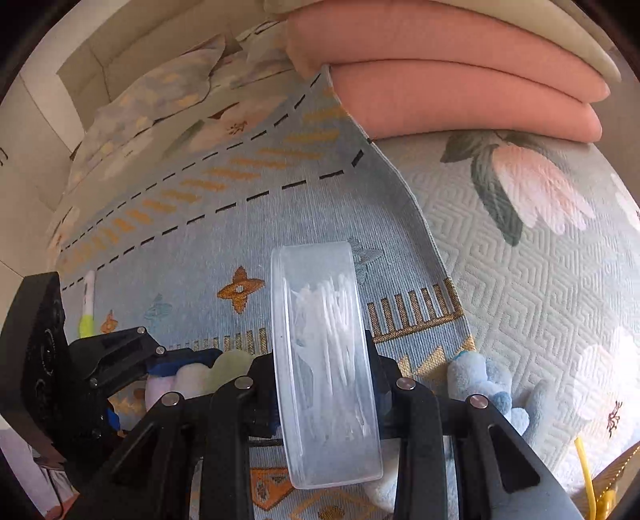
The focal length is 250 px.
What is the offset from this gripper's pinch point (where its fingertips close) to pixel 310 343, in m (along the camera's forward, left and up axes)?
(-0.047, 0.006, 0.013)

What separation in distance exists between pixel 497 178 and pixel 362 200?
6.47 inches

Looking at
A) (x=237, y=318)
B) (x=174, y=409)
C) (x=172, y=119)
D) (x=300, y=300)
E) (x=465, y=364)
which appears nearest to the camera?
(x=174, y=409)

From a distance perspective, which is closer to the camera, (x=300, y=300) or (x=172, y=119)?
(x=300, y=300)

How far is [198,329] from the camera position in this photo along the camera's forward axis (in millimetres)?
193

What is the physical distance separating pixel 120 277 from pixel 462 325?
386mm

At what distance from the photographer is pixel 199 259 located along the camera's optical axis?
22.9 cm

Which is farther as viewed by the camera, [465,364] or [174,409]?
[465,364]

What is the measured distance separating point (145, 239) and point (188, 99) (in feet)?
1.519

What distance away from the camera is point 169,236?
0.827 feet

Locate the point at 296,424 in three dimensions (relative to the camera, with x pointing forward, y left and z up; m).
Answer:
(0.071, 0.009, -0.050)

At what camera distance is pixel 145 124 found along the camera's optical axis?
1.511 feet

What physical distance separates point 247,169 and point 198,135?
198 mm

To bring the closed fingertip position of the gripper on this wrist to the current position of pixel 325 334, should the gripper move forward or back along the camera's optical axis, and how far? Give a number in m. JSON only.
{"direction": "back", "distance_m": 0.045}

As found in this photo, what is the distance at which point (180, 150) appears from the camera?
0.343 m

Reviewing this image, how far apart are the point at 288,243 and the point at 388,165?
0.367 feet

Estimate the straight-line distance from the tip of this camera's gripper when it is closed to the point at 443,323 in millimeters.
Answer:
90

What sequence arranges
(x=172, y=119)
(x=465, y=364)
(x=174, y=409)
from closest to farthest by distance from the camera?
(x=174, y=409)
(x=465, y=364)
(x=172, y=119)

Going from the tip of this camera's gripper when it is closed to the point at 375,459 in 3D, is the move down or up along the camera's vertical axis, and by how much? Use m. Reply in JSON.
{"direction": "down", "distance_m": 0.024}

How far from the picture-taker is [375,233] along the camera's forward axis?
20.2 cm

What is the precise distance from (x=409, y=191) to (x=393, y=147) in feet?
0.311

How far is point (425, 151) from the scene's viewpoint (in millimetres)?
241

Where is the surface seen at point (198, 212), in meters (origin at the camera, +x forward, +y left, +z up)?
(0.258, 0.148, 0.072)

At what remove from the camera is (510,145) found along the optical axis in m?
0.231

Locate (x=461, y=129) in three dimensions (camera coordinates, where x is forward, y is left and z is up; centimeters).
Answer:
(25.2, -18.4, 19.4)

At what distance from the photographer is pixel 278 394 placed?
0.249 feet

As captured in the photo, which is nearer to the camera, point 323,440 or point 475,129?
point 323,440
